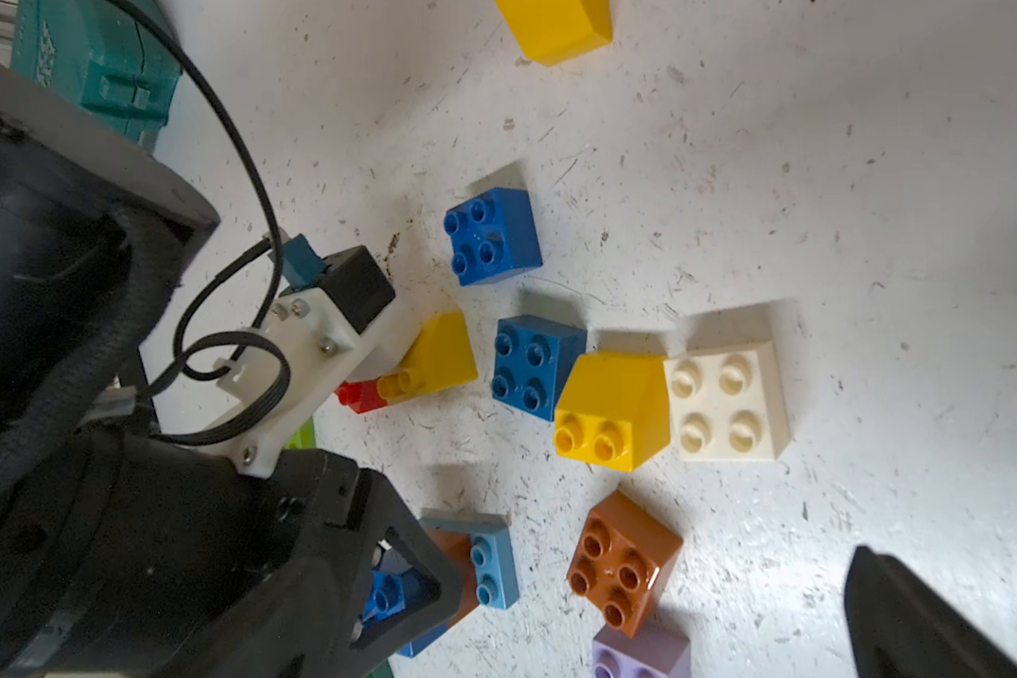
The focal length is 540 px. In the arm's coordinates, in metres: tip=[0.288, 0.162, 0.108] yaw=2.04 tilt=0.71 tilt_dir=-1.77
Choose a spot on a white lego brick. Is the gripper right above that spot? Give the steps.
White lego brick: pixel (729, 415)
Where the gripper would land: (733, 458)
Offset right in the picture ≈ -0.003 m
Offset up in the picture ≈ 0.013 m
Picture right, in the arm's axes = (cos(yaw), sin(yaw)) = (cos(2.04), sin(2.04)) = (-0.452, 0.892)
Picture up, in the arm's axes = (-sin(yaw), cos(yaw)) = (-0.892, -0.452)
Move = offset right × picture right + offset up × picture up = -0.003 × (-0.452, 0.892) + 0.013 × (-0.892, -0.452) = (-0.010, -0.009) m
New position = tip + move = (0.288, 0.162) + (-0.010, -0.009) = (0.278, 0.153) m
Distance to move = √((-0.010)² + (-0.009)²) = 0.013 m
Lined up (within 0.02 m)? 0.013 < 0.02, so yes
